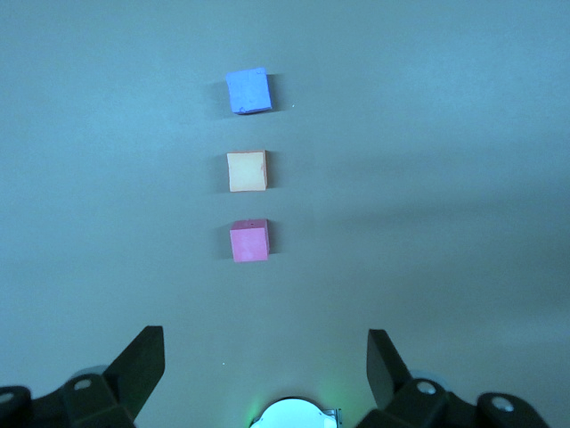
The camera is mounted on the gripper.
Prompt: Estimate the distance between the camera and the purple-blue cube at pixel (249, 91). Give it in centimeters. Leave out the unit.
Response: 53.5

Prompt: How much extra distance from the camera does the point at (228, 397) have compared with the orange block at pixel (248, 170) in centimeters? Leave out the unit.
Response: 17.7

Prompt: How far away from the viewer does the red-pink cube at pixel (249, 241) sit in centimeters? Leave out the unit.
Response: 59.5

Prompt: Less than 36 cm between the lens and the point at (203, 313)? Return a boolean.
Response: False

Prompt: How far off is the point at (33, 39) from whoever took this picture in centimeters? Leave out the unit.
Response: 56.8

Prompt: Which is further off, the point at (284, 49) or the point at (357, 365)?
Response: point at (357, 365)

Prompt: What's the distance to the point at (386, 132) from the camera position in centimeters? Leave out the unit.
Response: 60.8

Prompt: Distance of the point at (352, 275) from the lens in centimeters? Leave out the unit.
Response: 67.2

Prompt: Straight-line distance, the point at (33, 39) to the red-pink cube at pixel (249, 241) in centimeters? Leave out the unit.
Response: 48.9

